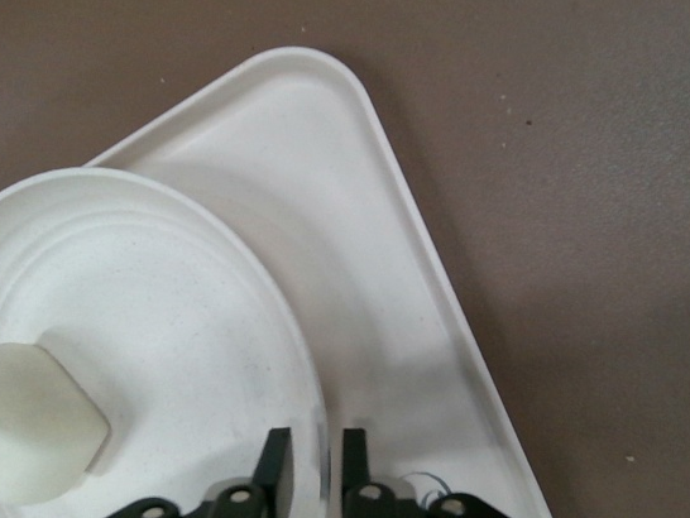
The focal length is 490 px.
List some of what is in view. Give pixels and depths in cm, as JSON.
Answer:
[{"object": "tray", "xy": [320, 186], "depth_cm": 17.8}, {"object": "bun", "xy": [19, 421], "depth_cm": 17.4}]

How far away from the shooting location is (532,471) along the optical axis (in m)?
0.157

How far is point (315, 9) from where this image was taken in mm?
183

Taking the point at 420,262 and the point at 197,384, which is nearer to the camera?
the point at 420,262

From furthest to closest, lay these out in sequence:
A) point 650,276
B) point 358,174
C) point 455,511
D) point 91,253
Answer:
point 91,253
point 358,174
point 650,276
point 455,511

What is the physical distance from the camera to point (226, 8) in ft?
0.640

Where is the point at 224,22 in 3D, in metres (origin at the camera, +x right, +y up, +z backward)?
(-0.047, 0.093, -0.195)

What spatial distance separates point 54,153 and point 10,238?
0.148 feet

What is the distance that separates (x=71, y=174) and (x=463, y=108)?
143mm

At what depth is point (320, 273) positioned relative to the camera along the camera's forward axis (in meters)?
0.177

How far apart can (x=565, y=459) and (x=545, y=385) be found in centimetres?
2.4

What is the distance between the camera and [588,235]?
153 millimetres

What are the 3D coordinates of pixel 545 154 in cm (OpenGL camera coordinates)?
(6.4, 3.3, -15.8)

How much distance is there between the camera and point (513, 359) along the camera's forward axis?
16.0 cm

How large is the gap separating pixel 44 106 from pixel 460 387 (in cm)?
21.7

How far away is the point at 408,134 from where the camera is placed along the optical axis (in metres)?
0.172

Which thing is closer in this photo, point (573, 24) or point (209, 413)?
point (573, 24)

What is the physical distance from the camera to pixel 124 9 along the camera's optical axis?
0.690ft
